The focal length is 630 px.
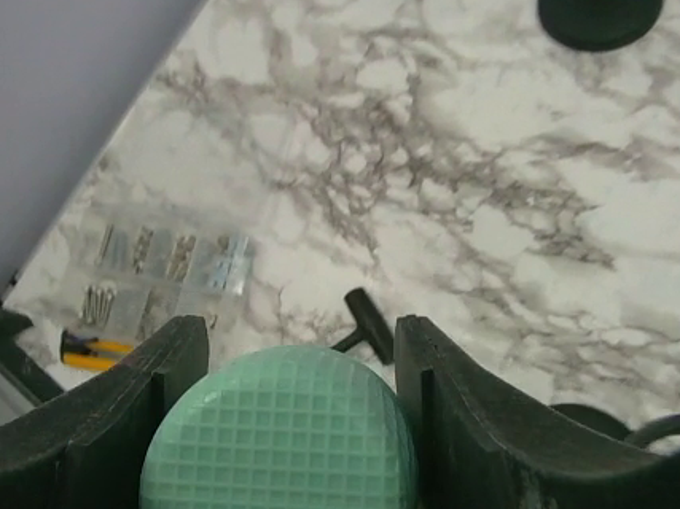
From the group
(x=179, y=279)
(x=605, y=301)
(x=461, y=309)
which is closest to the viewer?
(x=605, y=301)

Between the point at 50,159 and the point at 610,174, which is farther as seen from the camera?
the point at 50,159

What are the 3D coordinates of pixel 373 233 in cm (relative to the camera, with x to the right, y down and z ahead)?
(3.1, -2.0, 59.2)

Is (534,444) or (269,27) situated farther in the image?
(269,27)

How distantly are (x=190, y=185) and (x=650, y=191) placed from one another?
450 millimetres

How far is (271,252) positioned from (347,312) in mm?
104

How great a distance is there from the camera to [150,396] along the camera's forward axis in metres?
0.097

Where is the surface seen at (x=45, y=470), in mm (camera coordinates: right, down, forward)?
(-29, 21, 61)

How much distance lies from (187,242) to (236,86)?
18.7 centimetres

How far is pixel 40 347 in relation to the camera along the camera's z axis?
683mm

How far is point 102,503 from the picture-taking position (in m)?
0.073

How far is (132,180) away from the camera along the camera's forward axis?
0.705 m

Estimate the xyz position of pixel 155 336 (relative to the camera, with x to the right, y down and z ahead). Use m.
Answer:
(-0.037, 0.016, 0.123)

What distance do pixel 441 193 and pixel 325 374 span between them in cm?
50.3

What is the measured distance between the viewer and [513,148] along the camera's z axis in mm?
571

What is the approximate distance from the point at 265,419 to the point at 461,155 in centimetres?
52.5

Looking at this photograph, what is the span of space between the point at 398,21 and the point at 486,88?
128mm

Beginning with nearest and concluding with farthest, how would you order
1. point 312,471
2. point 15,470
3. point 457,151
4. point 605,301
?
point 15,470 → point 312,471 → point 605,301 → point 457,151

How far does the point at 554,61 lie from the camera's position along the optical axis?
1.909 ft

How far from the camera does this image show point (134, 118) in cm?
73.3

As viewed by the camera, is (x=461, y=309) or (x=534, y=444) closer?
(x=534, y=444)

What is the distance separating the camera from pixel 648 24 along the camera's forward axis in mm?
555

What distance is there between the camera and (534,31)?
0.597 meters
